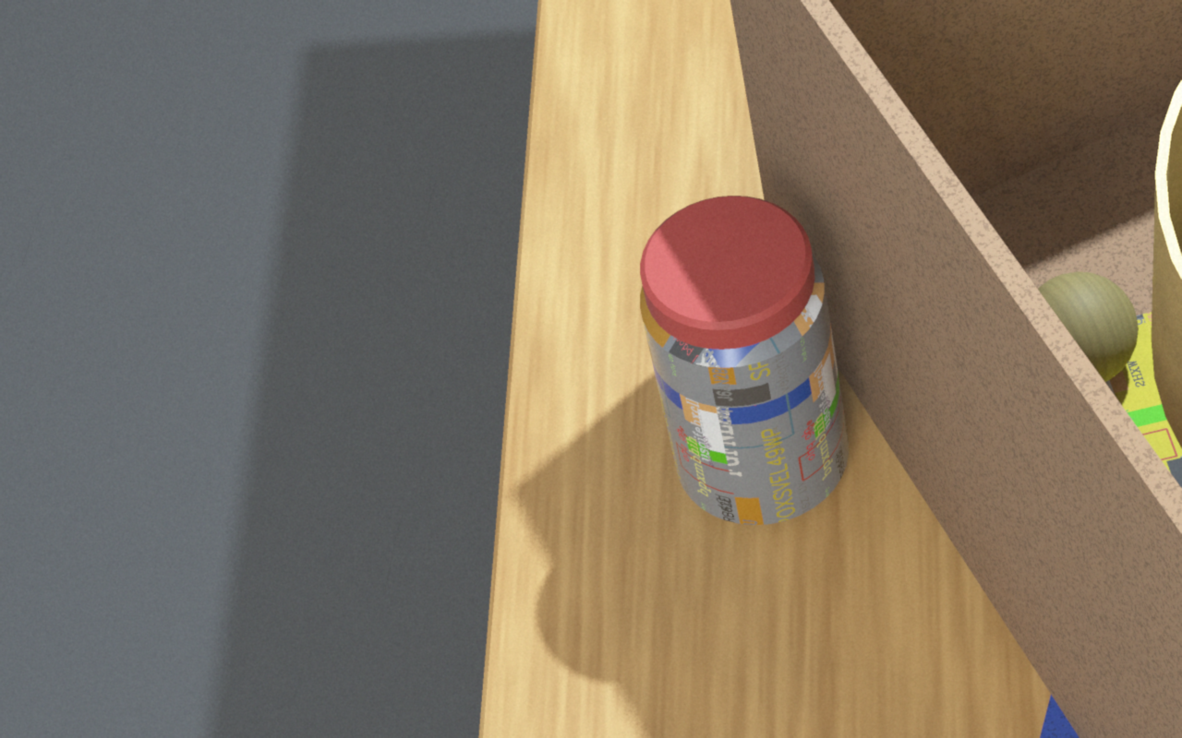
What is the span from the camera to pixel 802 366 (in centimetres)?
112.1

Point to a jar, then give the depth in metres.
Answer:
(744,359), 1.106 metres

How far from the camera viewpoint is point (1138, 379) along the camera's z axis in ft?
3.88

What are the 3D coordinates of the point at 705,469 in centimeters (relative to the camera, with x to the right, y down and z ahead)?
(4.2, 3.7, 116.4)

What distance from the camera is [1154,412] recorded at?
117.1cm

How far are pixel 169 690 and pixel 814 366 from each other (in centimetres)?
107.4

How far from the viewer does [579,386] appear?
48.91 inches

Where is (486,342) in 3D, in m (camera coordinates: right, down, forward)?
(-0.074, -0.019, 2.255)

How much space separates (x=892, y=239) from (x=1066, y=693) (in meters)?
0.17

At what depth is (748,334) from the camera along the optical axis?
43.20 inches

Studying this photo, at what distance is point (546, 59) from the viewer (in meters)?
1.35

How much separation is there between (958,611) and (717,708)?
9.4 centimetres

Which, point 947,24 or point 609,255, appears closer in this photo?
point 947,24

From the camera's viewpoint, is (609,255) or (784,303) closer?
(784,303)

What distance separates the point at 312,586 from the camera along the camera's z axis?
2.15 metres

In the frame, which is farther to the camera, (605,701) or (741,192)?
(741,192)

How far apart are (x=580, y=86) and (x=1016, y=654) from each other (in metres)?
0.34

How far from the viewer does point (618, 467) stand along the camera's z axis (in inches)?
47.88
